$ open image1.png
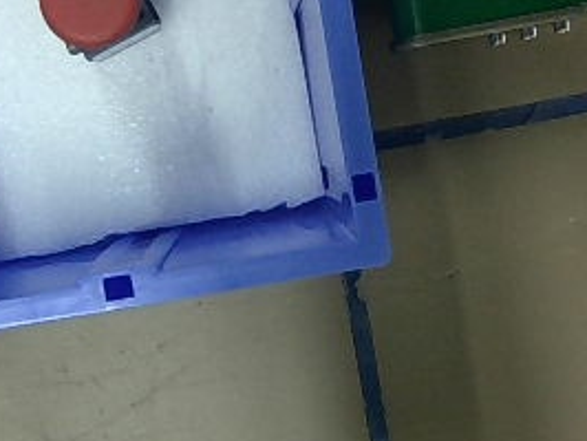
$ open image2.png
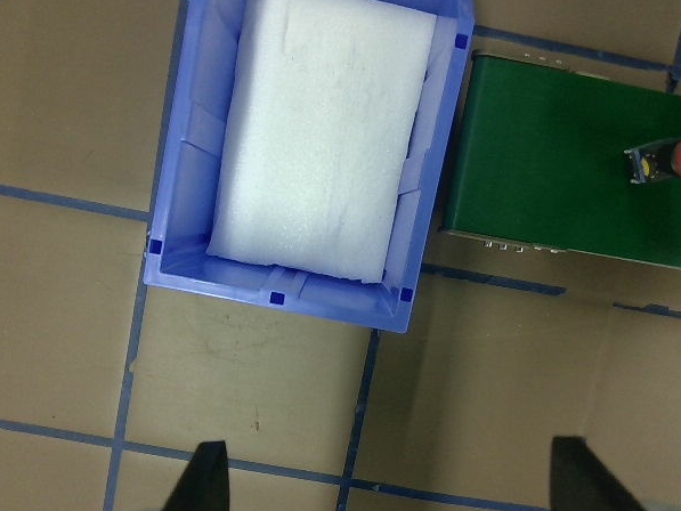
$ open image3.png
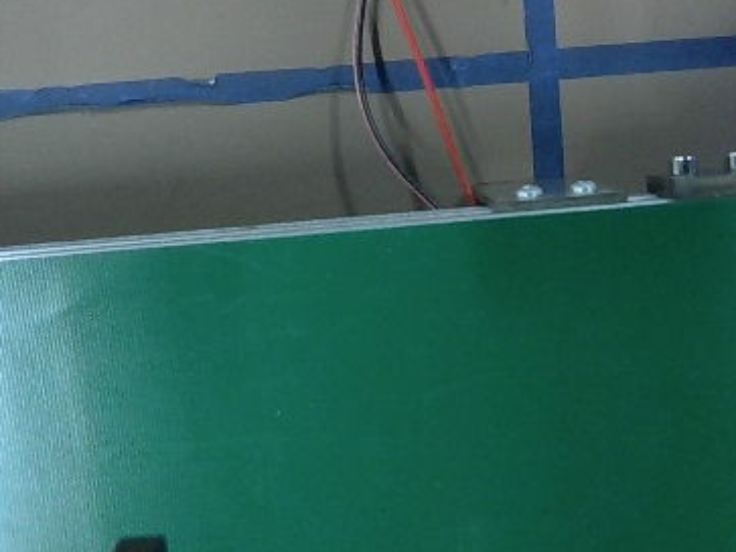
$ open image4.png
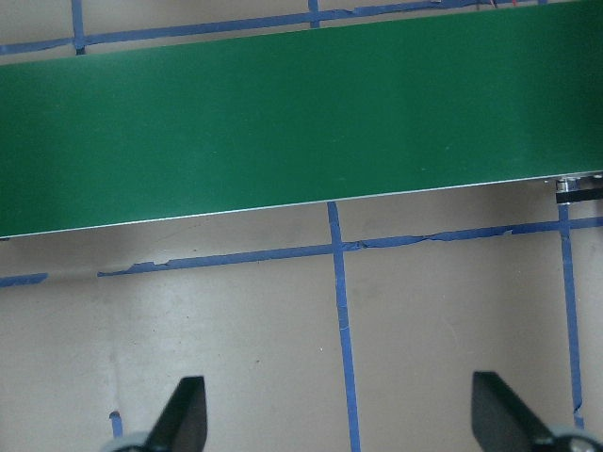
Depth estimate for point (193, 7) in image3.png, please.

It's about 29 centimeters away.

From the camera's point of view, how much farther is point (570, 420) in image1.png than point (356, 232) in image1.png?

Something like 15 centimeters.

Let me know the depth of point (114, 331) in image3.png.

It's 24 centimeters away.

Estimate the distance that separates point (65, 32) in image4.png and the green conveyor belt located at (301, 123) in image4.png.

27 centimeters

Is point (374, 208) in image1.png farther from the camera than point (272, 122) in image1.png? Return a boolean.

false

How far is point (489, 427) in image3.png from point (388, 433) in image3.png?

Just about 3 centimeters.

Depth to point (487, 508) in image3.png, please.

It's 25 centimeters away.

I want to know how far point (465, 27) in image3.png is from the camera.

It's 30 centimeters away.

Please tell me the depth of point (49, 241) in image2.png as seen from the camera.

Roughly 52 centimeters from the viewpoint.

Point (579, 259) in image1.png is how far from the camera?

Approximately 52 centimeters.

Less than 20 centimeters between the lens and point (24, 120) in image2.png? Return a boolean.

false

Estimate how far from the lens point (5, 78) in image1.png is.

Point (5, 78) in image1.png sits about 47 centimeters away.

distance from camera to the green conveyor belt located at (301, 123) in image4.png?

It's 38 centimeters away.

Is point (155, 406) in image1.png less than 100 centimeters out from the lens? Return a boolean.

true

